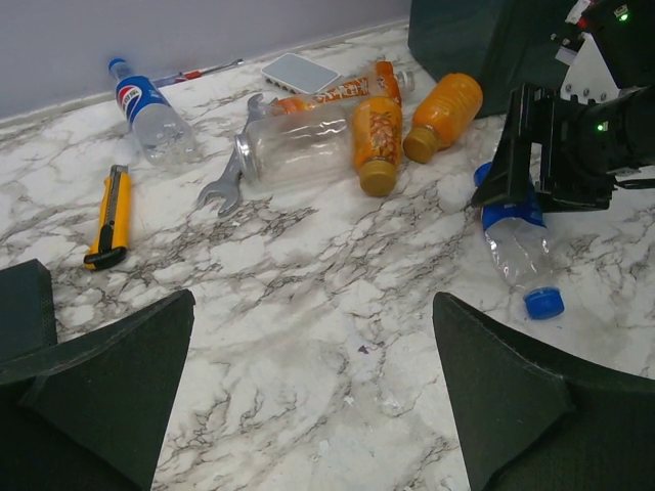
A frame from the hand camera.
To approach the wrench at <223, 188> from its side facing away from the gripper, should you come in from the right or left, in the camera's view?
Left

If I want to set a napkin beside the wrench at <223, 188> on the side away from the cap at <544, 302>, which side of the wrench at <223, 188> is that in the image, left or right?
Left

If a robot misplaced the cap at <544, 302> onto the bottle at <165, 135>'s location, which direction in the image fixes it, right or left?
Right

If the photo were mistakenly rotated 180 degrees and then flipped left-to-right, which side of centre would the bottle at <165, 135> be on, left or right?
Left

